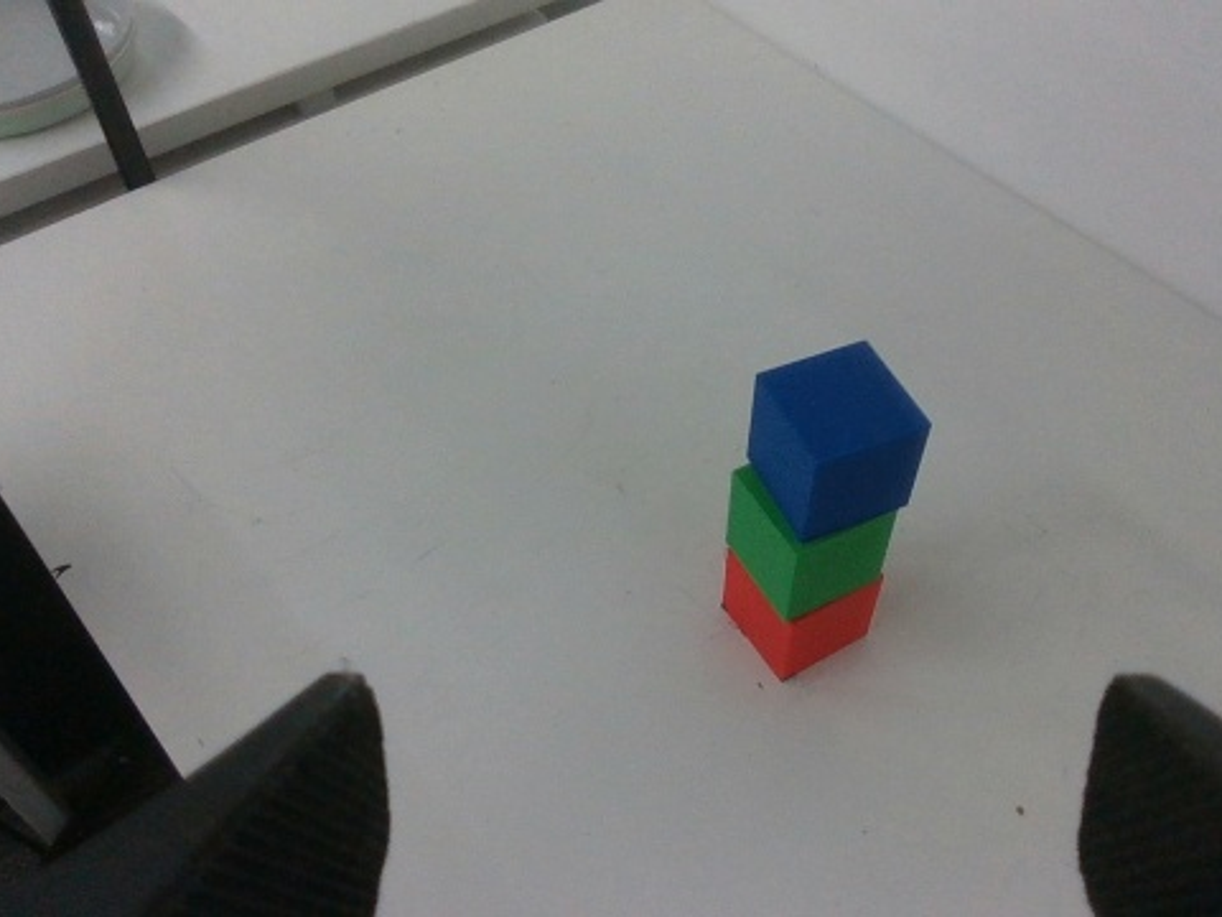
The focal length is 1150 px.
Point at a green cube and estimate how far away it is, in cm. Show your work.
Pixel: (805, 571)
Opposite edges: (729, 530), (877, 577)
Apparent size = √((877 − 729)² + (577 − 530)²) = 155 px
Physical size ≈ 6.7 cm
Distance from the camera = focal length × physical size / apparent size = 1150 × 6.7 / 155 = 49.7 cm
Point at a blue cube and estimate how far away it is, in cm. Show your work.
Pixel: (838, 421)
Opposite edges: (754, 466), (921, 411)
Apparent size = √((921 − 754)² + (466 − 411)²) = 176 px
Physical size ≈ 7.1 cm
Distance from the camera = focal length × physical size / apparent size = 1150 × 7.1 / 176 = 46.4 cm
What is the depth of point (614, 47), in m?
0.838
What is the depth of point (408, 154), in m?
0.753
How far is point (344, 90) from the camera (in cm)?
85.1
